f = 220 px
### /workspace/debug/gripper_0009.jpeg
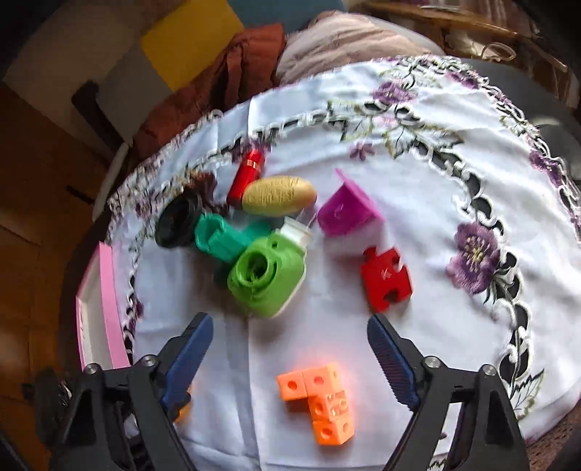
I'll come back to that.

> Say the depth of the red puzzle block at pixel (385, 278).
14 cm
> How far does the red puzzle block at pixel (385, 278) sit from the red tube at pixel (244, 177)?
17 cm
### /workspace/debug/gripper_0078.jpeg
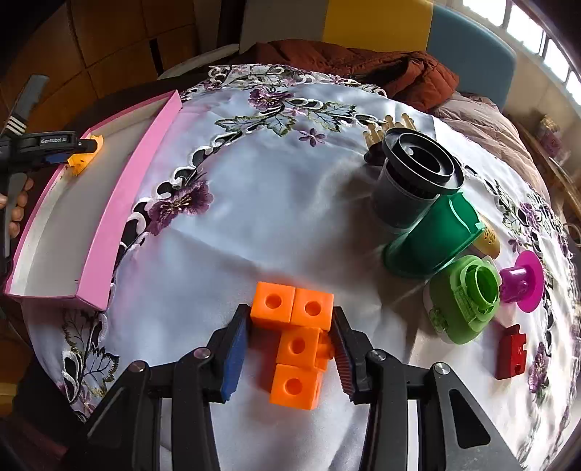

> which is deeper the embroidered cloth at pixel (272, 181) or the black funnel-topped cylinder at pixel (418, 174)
the embroidered cloth
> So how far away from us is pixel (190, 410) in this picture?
5 cm
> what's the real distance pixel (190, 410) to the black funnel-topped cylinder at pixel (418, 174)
14 cm
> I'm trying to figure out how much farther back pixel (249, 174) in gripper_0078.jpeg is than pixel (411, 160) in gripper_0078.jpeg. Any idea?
7 cm
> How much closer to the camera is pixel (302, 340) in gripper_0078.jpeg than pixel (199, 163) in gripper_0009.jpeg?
20 cm
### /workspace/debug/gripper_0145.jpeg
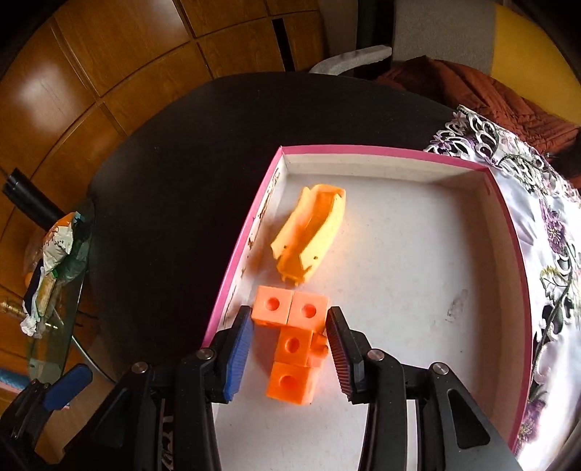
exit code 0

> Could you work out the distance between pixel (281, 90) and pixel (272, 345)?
40 cm
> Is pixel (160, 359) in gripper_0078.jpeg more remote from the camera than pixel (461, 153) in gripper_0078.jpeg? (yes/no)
no
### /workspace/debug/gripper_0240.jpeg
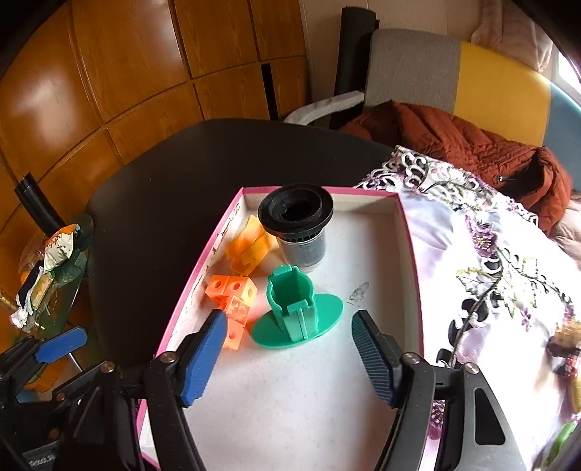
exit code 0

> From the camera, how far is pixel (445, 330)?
15 cm
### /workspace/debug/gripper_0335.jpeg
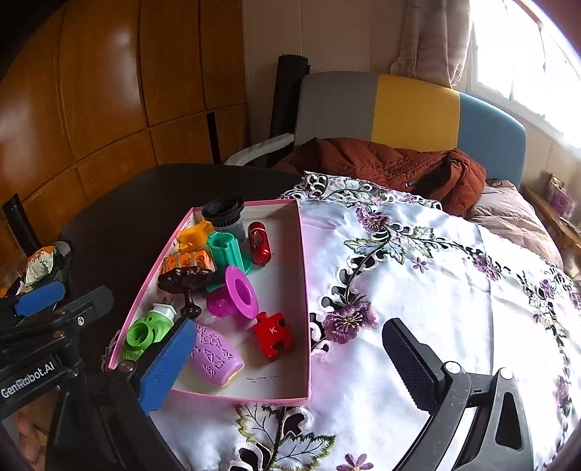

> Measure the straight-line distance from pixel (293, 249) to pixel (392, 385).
21 cm
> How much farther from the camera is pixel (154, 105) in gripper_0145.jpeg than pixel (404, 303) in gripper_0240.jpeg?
36 cm
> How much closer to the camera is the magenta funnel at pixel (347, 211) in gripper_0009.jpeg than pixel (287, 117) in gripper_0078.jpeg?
7 cm
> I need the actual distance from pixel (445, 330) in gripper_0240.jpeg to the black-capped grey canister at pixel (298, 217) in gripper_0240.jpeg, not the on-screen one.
16 cm
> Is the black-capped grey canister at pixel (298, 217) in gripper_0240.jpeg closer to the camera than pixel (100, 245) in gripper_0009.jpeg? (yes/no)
yes
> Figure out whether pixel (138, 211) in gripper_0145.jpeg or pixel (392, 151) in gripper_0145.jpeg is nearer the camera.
pixel (392, 151) in gripper_0145.jpeg
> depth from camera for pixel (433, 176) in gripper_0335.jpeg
56 cm
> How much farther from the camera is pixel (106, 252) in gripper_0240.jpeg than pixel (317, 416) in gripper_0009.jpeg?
17 cm
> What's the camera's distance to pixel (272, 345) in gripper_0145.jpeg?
13 cm
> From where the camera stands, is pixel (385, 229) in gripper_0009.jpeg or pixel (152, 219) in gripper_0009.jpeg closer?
pixel (385, 229) in gripper_0009.jpeg
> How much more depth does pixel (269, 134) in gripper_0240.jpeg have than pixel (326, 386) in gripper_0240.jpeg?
31 cm
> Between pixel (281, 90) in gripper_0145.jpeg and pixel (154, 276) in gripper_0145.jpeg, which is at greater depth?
pixel (281, 90) in gripper_0145.jpeg
